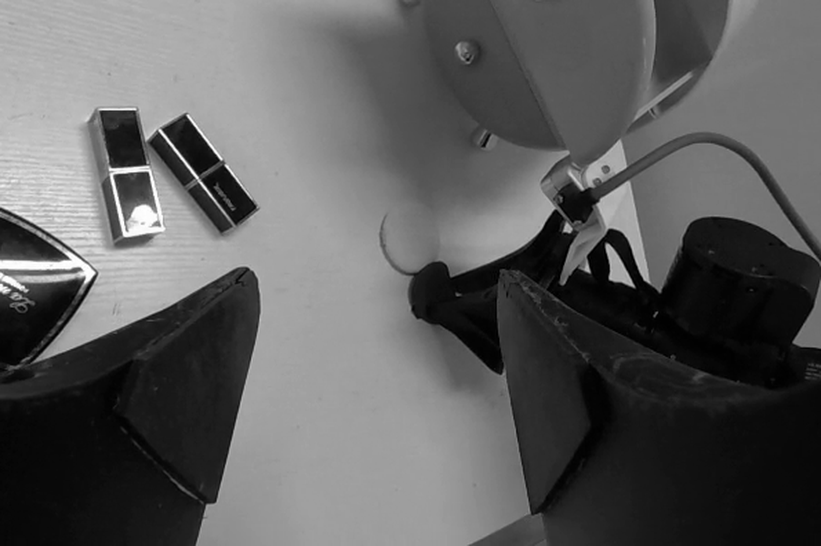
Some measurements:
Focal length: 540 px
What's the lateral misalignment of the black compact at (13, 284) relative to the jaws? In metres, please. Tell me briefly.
0.179 meters to the left, approximately.
